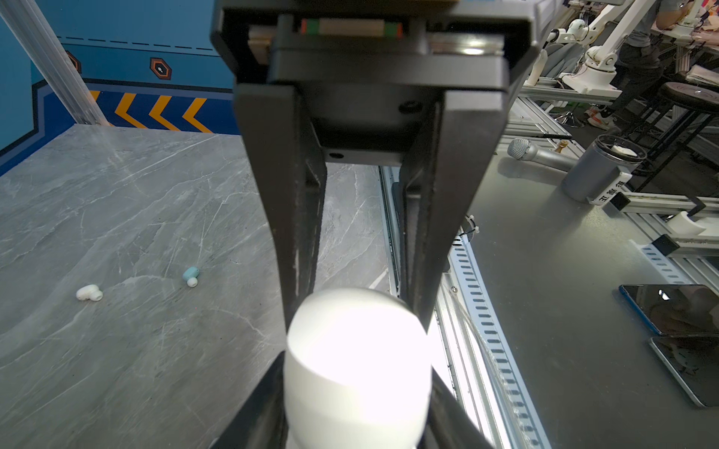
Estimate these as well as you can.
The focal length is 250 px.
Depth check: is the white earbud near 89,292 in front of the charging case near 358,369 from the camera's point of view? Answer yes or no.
no

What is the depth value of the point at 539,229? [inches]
18.9in

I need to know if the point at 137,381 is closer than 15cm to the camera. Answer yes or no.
no

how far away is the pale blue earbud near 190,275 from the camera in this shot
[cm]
34.9cm

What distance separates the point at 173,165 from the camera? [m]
0.516m

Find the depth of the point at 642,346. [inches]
13.7in

